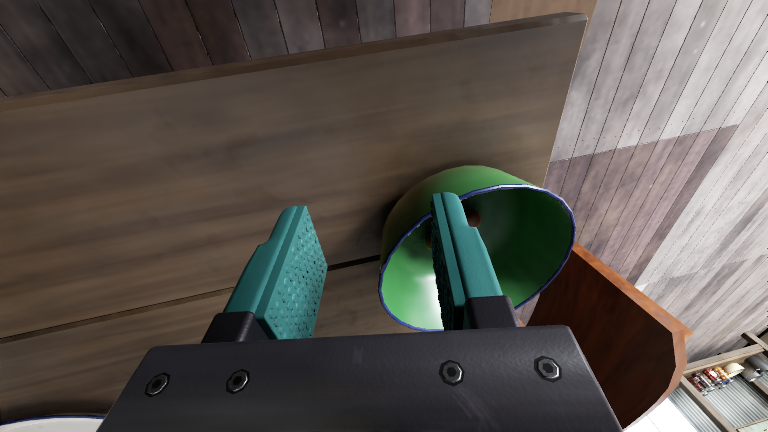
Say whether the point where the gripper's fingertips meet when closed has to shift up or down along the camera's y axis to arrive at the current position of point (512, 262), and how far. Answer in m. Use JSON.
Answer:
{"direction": "down", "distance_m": 0.046}

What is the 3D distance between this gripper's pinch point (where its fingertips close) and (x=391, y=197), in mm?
175

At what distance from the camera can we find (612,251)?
177.1 centimetres

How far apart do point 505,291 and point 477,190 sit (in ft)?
0.581

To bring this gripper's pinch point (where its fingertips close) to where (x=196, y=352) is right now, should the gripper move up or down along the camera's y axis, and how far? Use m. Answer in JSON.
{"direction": "down", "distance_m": 0.023}

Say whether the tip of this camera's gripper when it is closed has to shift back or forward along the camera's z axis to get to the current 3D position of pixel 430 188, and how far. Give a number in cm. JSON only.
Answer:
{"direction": "forward", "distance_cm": 12.2}

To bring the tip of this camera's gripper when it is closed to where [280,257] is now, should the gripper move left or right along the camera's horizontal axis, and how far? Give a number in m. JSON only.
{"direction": "left", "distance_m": 0.030}

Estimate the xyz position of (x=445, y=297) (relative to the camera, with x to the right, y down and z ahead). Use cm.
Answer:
(1.9, 2.5, 9.1)

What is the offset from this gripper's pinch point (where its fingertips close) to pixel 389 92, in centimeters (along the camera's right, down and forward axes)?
(0.9, -10.8, 11.0)

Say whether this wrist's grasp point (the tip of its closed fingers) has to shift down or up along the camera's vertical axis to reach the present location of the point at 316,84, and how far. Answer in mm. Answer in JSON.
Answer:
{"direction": "up", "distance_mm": 108}

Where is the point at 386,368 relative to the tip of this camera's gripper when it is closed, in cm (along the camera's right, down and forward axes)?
(0.5, 2.3, -7.2)

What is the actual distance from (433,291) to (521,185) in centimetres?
18.1

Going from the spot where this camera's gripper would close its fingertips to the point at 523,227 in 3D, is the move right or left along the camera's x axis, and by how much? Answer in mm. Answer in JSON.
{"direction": "right", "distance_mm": 159}

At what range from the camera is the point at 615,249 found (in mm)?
1765

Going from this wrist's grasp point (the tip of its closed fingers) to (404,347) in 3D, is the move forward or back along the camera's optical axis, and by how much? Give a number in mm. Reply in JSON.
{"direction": "back", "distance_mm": 69}

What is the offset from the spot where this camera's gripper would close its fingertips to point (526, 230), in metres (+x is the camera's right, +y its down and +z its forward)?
(0.161, 0.008, 0.196)

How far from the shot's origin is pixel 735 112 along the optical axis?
1.311 m

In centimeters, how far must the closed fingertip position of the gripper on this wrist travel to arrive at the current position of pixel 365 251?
21.4

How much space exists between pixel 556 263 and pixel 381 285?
7.17 inches

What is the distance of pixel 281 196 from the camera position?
0.278 meters
